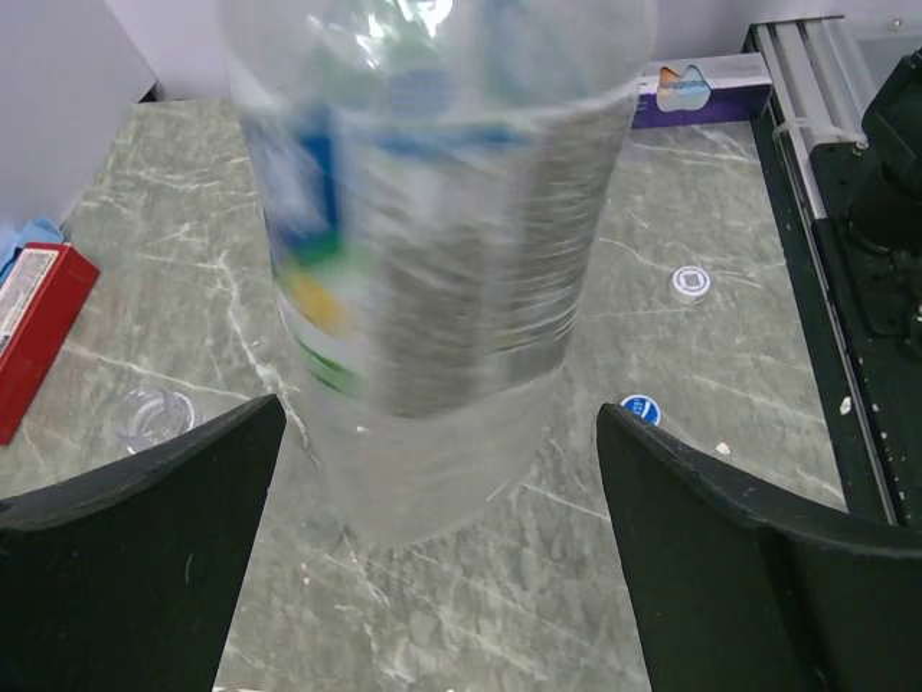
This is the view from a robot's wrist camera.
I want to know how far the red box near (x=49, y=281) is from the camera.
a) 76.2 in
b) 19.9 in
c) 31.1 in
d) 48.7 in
b

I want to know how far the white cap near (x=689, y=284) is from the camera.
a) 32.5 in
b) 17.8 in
b

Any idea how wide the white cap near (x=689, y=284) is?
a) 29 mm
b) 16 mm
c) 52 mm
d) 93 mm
a

